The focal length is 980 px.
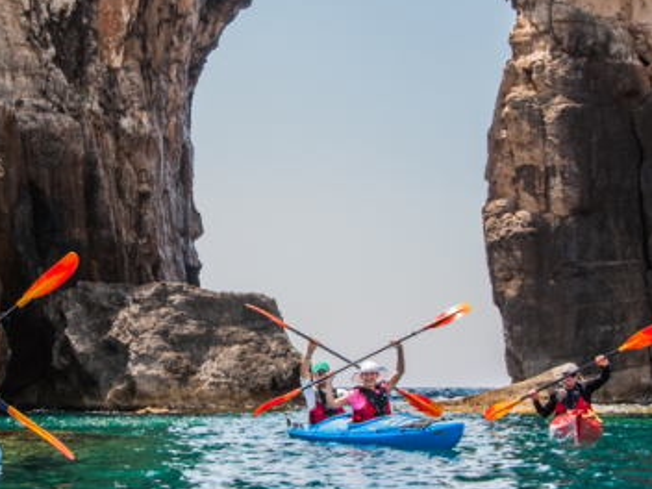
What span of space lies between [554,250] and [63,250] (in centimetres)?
1493

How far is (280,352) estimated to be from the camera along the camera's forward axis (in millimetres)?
26124

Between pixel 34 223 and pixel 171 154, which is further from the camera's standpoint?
pixel 171 154

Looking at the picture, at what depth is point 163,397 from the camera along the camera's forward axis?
977 inches

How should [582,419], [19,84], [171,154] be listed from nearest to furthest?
[582,419] < [19,84] < [171,154]

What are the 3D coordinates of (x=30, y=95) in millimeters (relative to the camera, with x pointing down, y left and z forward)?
(-4566, 9042, 29481)

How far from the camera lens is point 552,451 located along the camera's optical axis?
12.9m

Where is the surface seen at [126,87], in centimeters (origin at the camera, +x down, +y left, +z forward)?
(-566, 720, 3503)

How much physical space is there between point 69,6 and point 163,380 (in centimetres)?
1450

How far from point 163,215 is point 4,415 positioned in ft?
53.0

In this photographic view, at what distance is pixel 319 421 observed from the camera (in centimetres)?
1524

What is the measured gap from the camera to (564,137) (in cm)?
3068

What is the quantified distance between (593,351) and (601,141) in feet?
21.3

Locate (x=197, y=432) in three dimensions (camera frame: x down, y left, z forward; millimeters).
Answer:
(3315, 2271, 17191)

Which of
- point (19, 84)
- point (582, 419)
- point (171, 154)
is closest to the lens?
point (582, 419)

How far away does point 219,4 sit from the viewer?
4321cm

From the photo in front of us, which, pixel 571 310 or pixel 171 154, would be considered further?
pixel 171 154

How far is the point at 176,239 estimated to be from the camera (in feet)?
132

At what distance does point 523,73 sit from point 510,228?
199 inches

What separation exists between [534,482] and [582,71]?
928 inches

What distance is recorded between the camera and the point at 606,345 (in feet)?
98.1

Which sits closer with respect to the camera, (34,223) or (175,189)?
(34,223)

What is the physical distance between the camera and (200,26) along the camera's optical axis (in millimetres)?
43074
